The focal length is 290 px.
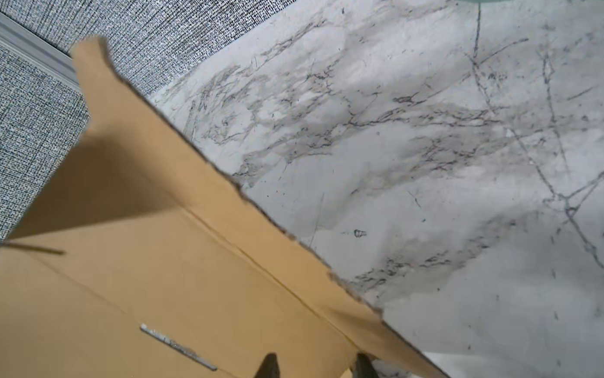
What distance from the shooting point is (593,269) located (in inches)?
4.15

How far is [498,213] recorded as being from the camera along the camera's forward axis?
0.13 metres

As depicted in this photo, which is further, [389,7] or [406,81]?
[389,7]

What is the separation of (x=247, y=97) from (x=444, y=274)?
287 mm

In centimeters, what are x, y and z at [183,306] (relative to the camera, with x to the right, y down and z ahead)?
(-5.0, 4.7, 12.5)

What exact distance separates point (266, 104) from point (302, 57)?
59 millimetres

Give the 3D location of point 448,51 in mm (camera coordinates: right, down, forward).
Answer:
(97, -85, 192)

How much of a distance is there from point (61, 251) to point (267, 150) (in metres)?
0.19

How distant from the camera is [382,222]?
0.17 meters

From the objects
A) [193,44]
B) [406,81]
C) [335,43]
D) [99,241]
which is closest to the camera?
[99,241]

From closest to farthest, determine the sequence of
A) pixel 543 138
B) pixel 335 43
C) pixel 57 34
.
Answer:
pixel 543 138
pixel 335 43
pixel 57 34

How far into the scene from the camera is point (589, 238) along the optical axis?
0.11 m

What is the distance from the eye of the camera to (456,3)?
0.20 m

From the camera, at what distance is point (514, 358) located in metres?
0.11

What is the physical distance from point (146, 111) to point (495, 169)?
153mm

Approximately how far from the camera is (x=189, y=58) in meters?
0.57

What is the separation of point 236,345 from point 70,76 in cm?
77.9

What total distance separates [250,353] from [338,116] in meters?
0.17

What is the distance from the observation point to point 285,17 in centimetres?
37.0

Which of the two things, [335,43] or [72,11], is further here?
[72,11]

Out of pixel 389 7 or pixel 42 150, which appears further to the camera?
pixel 42 150

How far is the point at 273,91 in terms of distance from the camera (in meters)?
0.32

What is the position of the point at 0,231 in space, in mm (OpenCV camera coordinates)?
(-573, 79, 583)
